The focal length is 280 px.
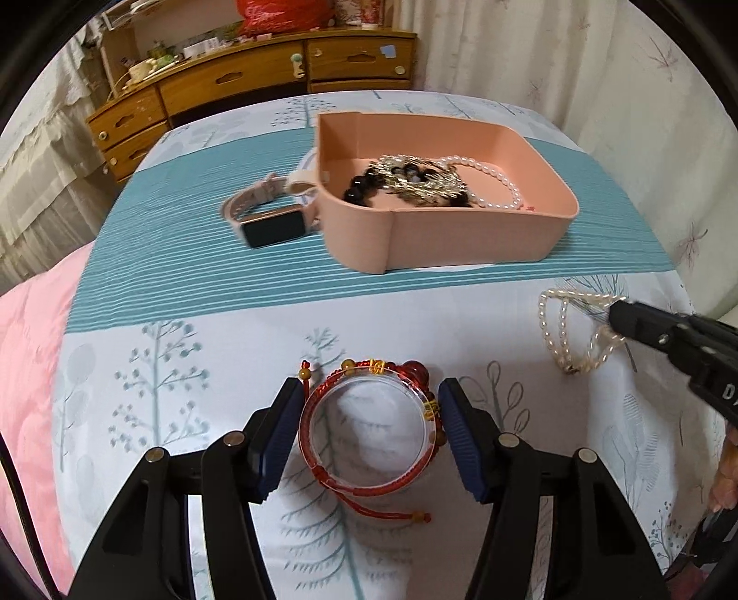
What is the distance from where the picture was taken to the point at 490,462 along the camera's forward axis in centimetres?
6.8

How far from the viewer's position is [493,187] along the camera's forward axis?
21.0 centimetres

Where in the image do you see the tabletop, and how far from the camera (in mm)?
(193, 351), 138 mm

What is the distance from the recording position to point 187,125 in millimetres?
300

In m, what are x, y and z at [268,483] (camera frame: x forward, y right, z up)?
(0.066, -0.028, -0.048)

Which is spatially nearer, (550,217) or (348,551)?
(348,551)

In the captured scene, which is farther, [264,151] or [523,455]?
[264,151]

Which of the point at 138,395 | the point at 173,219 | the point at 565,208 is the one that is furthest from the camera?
the point at 173,219

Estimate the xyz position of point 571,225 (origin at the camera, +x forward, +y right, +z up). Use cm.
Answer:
(19.9, 18.5, 7.9)

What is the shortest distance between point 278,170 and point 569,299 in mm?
253

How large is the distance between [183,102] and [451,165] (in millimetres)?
933

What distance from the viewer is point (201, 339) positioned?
142mm

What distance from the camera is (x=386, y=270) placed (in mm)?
165

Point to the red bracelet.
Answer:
[370,465]

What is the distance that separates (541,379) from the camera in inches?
5.28

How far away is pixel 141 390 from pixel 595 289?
31.9 centimetres

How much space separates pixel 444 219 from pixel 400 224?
23mm

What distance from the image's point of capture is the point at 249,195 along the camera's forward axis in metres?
0.181

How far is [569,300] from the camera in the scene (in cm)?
16.0

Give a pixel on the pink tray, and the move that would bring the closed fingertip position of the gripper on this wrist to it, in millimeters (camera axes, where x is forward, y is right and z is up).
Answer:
[461,239], offset (16, 52, 75)
